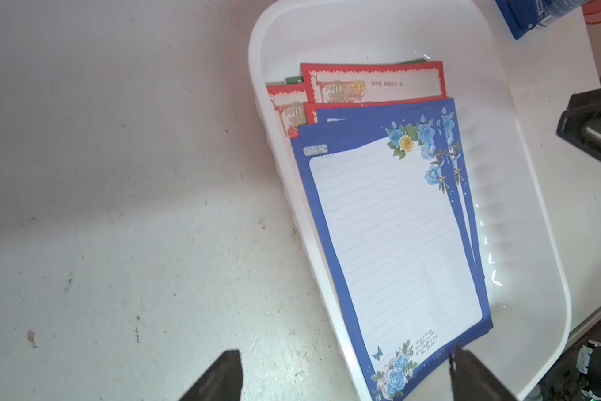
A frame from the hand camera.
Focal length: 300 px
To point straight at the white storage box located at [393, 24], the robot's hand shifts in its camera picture up.
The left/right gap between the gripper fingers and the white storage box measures 4.7 cm right.
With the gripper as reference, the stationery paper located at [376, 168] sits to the right.
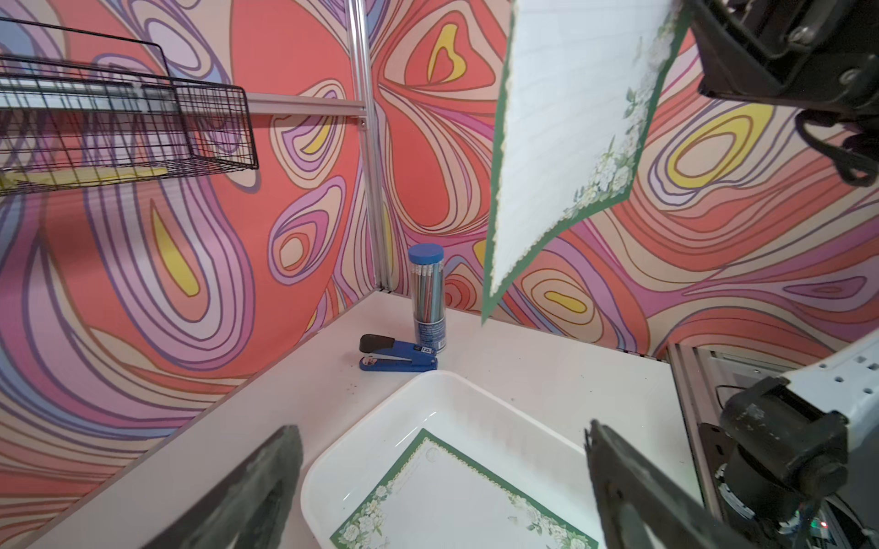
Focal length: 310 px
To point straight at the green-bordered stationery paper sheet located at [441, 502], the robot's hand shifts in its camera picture down.
